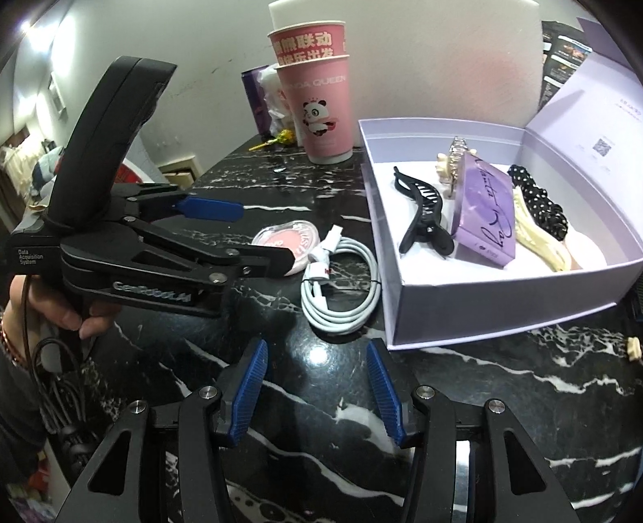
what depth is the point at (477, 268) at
6 in
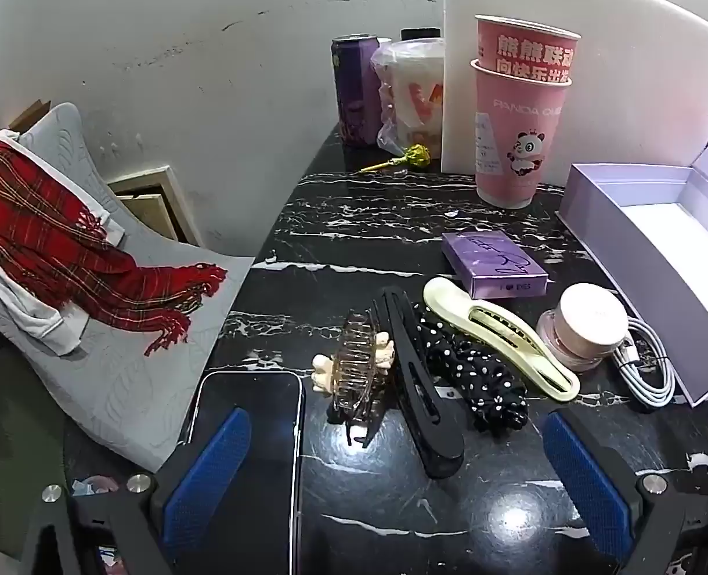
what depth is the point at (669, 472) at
5 in
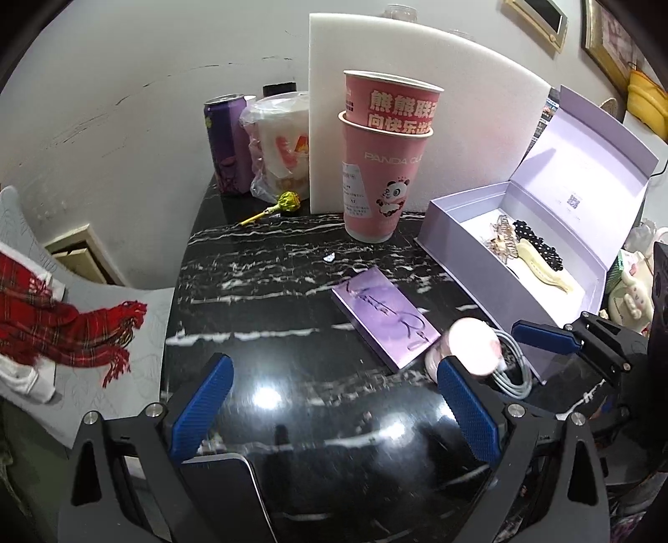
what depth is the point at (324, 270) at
10 in
